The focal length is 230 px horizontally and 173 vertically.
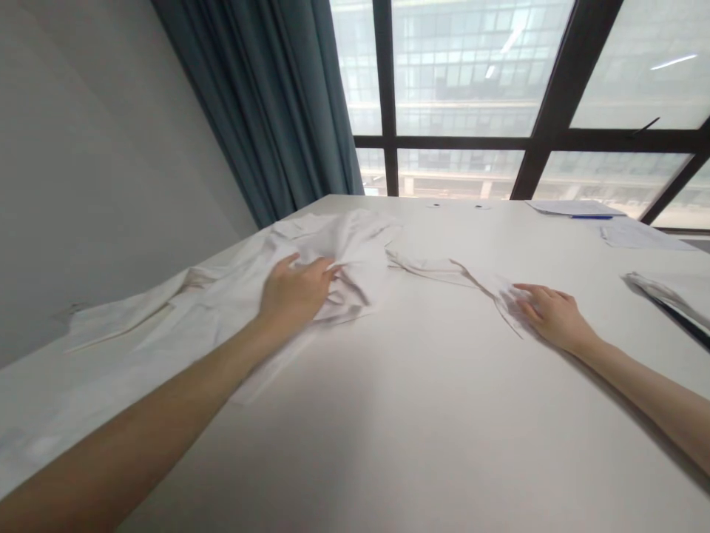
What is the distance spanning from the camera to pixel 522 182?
3.763 ft

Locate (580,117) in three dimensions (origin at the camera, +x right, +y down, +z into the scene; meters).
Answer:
(1.079, -0.970, 0.884)

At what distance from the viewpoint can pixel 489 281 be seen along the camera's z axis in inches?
16.01

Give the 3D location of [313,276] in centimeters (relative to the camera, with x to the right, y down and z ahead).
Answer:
(-4.5, 1.5, 29.1)

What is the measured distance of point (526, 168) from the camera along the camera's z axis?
1.100 m

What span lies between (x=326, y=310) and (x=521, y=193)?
1473 millimetres

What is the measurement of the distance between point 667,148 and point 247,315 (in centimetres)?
197.9

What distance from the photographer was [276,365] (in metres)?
0.334

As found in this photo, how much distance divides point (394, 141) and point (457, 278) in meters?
1.216

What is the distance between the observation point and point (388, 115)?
3.864ft

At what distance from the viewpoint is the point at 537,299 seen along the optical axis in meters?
0.291

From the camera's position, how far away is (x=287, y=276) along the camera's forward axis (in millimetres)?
290

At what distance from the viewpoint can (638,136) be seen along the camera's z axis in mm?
847

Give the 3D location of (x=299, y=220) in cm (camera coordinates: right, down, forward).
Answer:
(-13.2, -15.5, 64.4)

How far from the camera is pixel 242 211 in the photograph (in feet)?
4.958

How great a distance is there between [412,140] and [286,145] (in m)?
0.651
